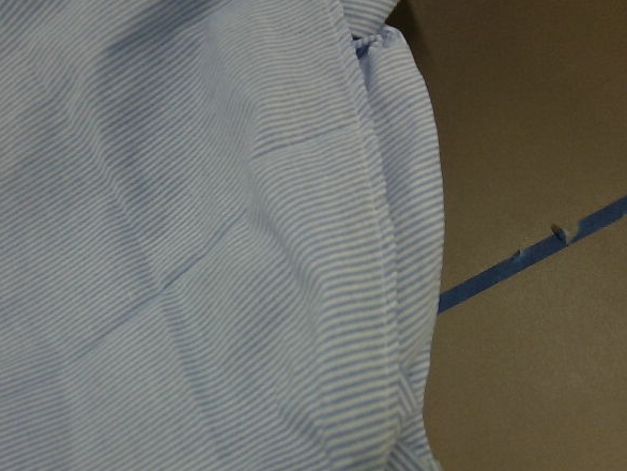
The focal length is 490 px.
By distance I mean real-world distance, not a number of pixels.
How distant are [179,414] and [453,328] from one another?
0.152m

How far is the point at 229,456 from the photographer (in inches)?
7.20

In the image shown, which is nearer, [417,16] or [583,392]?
[417,16]

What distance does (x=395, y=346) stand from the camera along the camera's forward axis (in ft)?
0.515

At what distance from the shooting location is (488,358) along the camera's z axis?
27.8cm

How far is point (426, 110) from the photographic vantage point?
0.193 m

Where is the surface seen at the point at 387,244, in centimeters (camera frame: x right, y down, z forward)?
(2.5, 0.3, 16.7)

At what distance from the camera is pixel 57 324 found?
0.231 meters

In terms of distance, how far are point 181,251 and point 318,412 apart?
0.099m

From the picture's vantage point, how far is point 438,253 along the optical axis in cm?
17.8

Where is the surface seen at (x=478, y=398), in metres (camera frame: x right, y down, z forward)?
(0.094, 0.093, 0.282)

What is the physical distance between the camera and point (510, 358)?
0.278m

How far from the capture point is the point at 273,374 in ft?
0.601

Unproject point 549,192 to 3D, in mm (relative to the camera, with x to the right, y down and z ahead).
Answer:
(124, -23, 262)

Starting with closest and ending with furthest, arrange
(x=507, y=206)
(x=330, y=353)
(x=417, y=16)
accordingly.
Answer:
1. (x=330, y=353)
2. (x=417, y=16)
3. (x=507, y=206)

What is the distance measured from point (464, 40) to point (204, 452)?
221 millimetres

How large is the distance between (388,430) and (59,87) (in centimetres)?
19.9

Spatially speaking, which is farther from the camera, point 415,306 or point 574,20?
point 574,20

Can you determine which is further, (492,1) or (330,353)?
(492,1)

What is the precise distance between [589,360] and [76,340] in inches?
10.60

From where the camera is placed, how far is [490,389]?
0.922 ft

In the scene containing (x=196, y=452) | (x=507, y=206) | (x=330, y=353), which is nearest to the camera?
(x=330, y=353)

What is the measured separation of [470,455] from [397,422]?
6.64 inches
